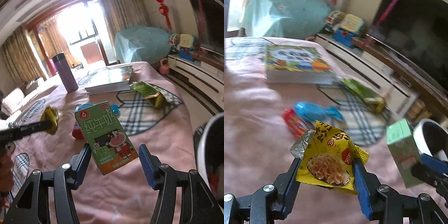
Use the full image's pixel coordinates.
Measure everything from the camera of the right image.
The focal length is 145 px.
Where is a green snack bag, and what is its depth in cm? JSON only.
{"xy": [363, 92], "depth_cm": 31.6}
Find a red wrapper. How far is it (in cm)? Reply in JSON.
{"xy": [295, 123], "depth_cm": 20.1}
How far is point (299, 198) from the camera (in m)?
0.155
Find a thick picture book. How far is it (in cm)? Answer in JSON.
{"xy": [295, 65], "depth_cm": 29.9}
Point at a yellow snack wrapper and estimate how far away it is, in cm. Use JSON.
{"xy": [330, 158], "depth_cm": 10.5}
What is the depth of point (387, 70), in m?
1.064
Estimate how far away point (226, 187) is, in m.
0.131
